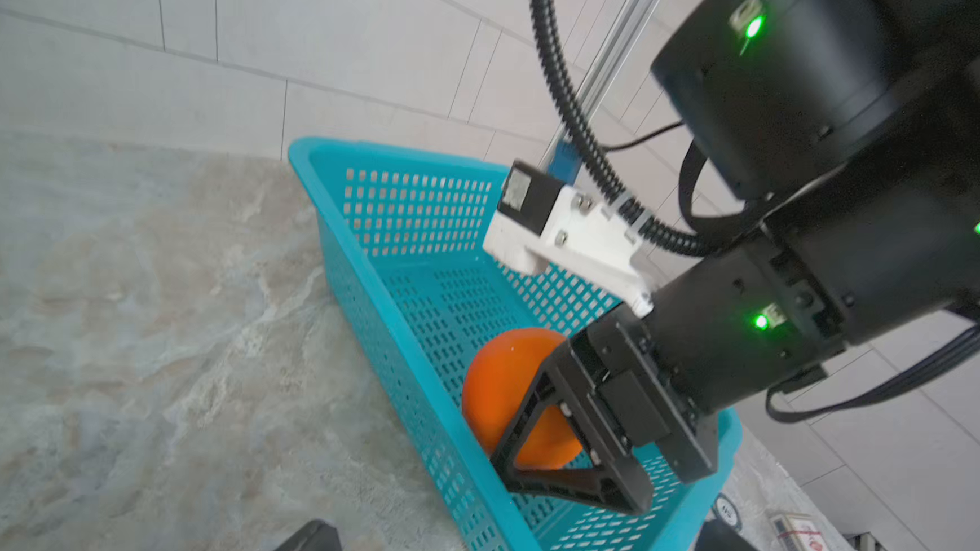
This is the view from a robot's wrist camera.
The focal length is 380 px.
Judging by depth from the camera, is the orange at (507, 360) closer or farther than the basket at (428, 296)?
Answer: Closer.
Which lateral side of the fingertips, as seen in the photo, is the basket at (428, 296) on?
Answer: Left.
